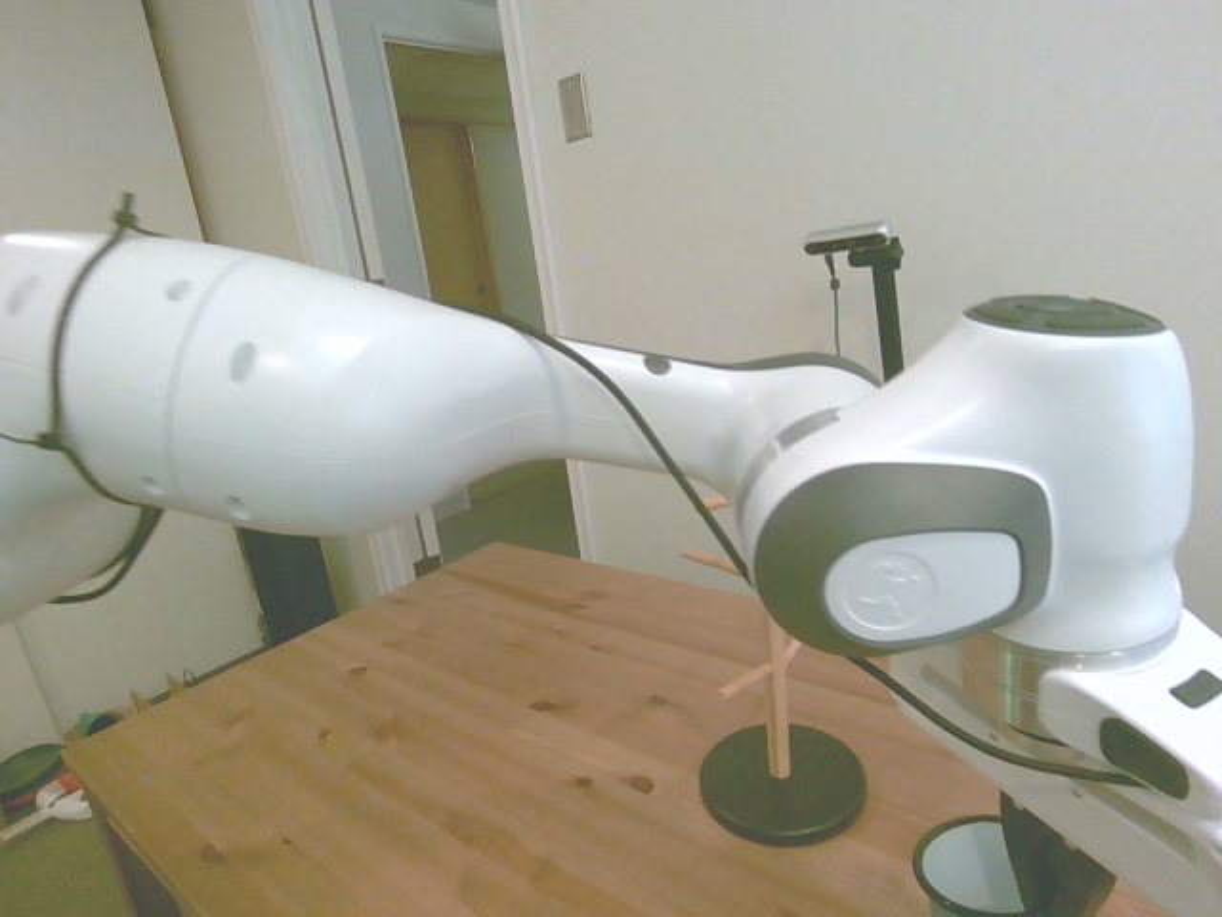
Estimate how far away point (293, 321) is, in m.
0.274
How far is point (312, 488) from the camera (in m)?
0.278
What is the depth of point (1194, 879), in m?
0.304
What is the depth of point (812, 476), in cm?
29.3
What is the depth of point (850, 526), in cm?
27.7
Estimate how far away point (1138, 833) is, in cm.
32.2
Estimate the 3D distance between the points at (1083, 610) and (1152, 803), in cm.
9.3
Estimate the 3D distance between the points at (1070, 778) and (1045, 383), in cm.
20.0
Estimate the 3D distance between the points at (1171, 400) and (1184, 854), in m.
0.188
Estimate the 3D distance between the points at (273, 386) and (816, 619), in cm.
22.2
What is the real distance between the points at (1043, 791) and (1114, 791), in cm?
4.1
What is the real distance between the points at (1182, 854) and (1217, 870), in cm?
1.3
